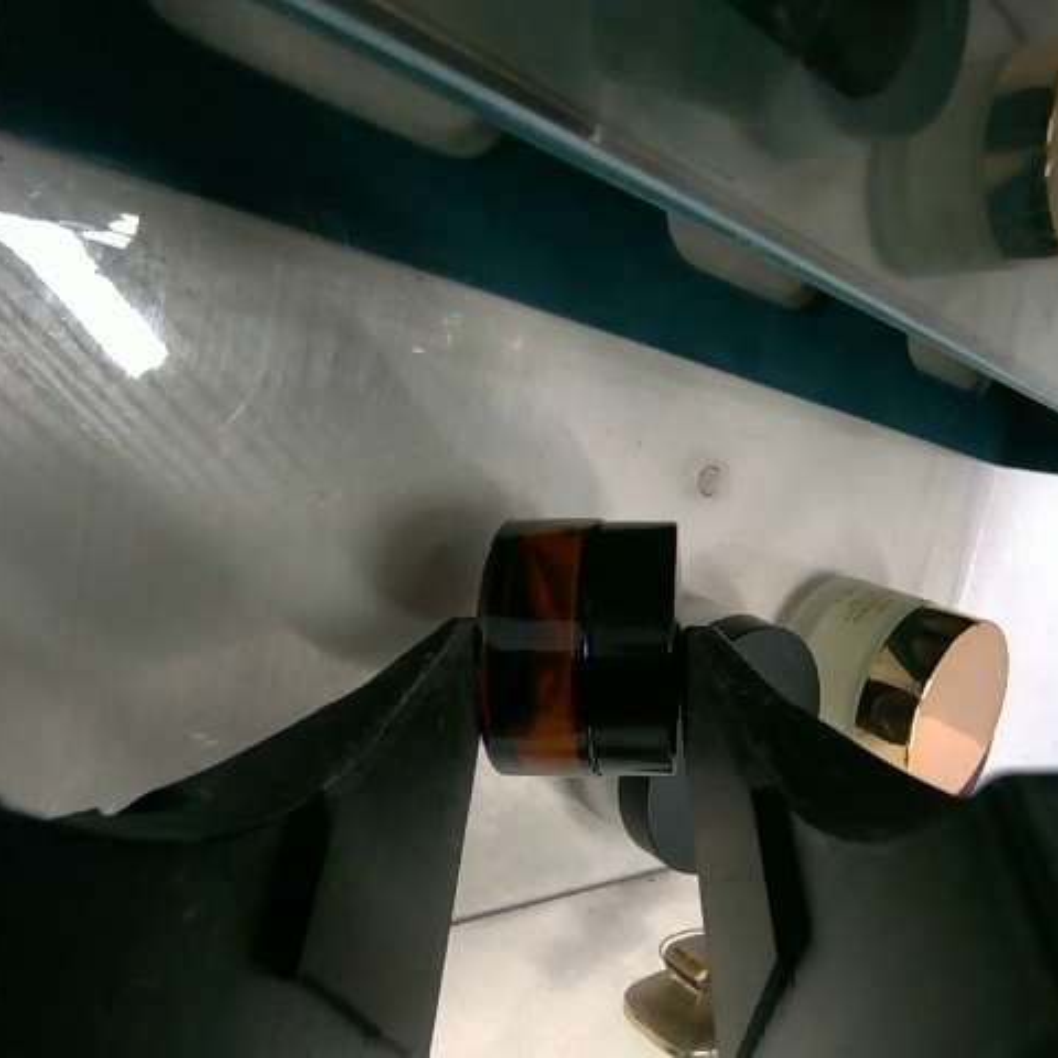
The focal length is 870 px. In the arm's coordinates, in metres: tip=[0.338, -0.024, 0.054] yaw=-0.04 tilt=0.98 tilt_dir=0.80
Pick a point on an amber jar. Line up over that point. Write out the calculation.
Amber jar: at (576, 644)
Spot straight below the gripper: (582, 641)
Offset right in the image ~ -0.011 m
Offset up in the image ~ 0.004 m
Image right, in the arm's axes = (cos(yaw), sin(yaw)) = (cos(-0.04), sin(-0.04)) = (0.999, -0.040)
Image up, in the arm's axes = (-sin(yaw), cos(yaw)) = (0.040, 0.999)
Move = offset right * image right + offset up * image up = -0.011 * (0.999, -0.040) + 0.004 * (0.040, 0.999) = (-0.011, 0.004) m
Goal = tip + move = (0.338, -0.024) + (-0.011, 0.004) = (0.327, -0.020) m
Distance to move = sqrt((-0.011)**2 + 0.004**2) = 0.012 m
Already lined up (within 0.02 m)? 0.012 < 0.02, so yes
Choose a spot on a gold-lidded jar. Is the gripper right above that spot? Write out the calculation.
Gold-lidded jar: at (922, 688)
Spot straight below the gripper: (582, 641)
Offset right in the image ~ 0.107 m
Offset up in the image ~ -0.036 m
Image right, in the arm's axes = (cos(yaw), sin(yaw)) = (cos(-0.04), sin(-0.04)) = (0.999, -0.040)
Image up, in the arm's axes = (-sin(yaw), cos(yaw)) = (0.040, 0.999)
Move = offset right * image right + offset up * image up = 0.107 * (0.999, -0.040) + (-0.036) * (0.040, 0.999) = (0.105, -0.040) m
Goal = tip + move = (0.338, -0.024) + (0.105, -0.040) = (0.443, -0.064) m
Distance to move = sqrt(0.105**2 + (-0.040)**2) = 0.112 m
Lined up (within 0.02 m)? 0.112 >= 0.02, so no
